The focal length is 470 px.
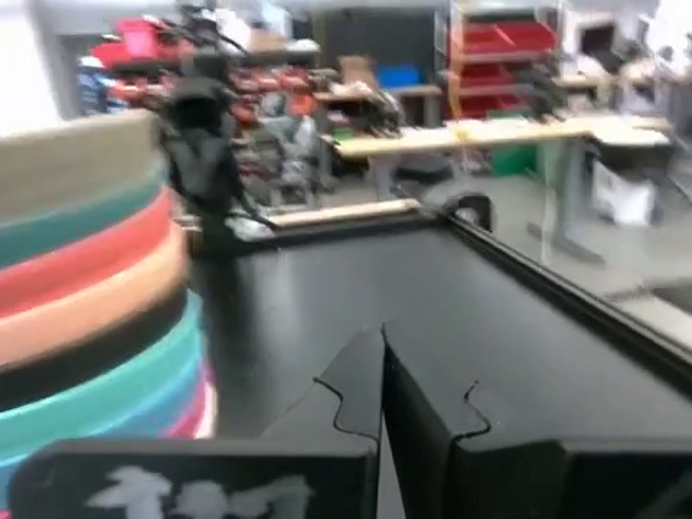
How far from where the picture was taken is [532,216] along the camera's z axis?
3.41 metres

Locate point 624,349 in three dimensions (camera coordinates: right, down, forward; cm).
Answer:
(24.4, 7.9, 41.0)

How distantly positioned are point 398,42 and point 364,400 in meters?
5.11

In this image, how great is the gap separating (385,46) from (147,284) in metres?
4.98

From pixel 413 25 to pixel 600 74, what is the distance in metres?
1.92

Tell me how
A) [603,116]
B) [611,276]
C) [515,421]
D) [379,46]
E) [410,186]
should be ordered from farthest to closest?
[379,46] → [410,186] → [603,116] → [611,276] → [515,421]

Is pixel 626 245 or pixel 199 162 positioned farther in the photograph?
pixel 626 245

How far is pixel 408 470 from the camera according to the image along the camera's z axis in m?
0.08

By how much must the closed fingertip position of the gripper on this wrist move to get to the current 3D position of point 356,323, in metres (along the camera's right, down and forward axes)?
(0.003, 0.047, 0.370)

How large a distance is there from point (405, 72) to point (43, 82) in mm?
3529

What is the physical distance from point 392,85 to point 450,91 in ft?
1.88

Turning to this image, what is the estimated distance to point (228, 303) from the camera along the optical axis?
542 mm

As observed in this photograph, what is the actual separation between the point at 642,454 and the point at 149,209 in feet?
0.62

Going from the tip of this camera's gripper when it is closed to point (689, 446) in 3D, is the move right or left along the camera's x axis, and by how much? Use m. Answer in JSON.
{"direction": "right", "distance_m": 0.018}

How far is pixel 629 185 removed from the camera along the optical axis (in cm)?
315.7

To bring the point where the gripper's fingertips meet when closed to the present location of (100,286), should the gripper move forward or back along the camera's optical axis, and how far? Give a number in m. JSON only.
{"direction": "forward", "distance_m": 0.058}

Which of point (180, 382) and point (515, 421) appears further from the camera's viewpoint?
point (180, 382)

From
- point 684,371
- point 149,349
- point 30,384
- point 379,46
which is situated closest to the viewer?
point 30,384

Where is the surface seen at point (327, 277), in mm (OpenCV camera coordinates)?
(-24, 23, 598)

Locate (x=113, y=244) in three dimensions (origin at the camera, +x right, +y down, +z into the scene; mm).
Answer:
(-87, -6, 170)

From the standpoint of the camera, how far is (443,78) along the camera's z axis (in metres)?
4.53

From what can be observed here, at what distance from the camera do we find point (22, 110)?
436.6 centimetres

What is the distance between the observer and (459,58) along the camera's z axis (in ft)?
14.73

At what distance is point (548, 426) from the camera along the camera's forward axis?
32.6cm

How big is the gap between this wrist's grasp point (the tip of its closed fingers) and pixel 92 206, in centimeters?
11.7

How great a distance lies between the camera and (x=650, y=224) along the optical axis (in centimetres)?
319.1
